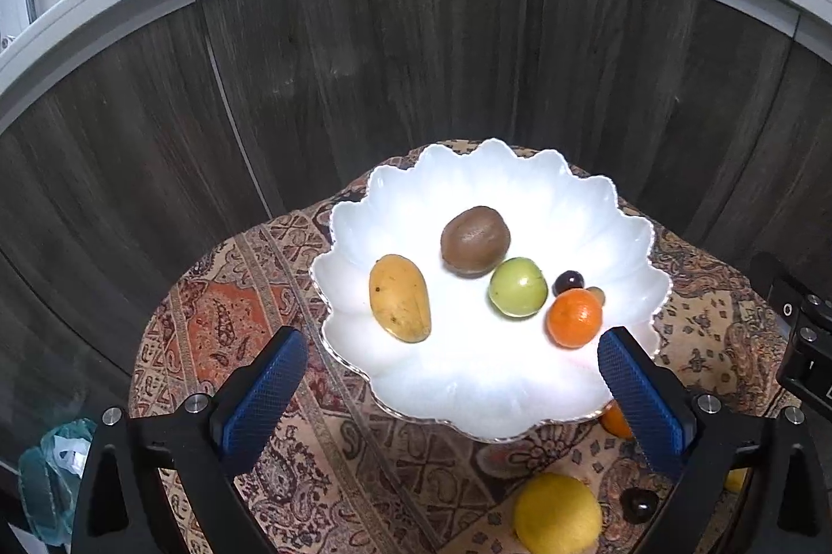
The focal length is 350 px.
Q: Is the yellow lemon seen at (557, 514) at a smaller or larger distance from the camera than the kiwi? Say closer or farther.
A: closer
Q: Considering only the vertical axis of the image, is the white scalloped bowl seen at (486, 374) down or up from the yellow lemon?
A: up
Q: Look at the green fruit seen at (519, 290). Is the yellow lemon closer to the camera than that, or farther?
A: closer
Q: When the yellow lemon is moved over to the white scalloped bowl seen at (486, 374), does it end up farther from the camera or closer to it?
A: farther
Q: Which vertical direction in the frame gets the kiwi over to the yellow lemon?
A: down
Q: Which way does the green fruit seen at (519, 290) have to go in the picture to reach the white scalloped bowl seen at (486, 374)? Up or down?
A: down
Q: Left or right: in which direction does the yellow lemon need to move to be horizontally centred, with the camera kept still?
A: left
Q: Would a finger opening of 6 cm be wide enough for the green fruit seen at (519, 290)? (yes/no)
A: yes
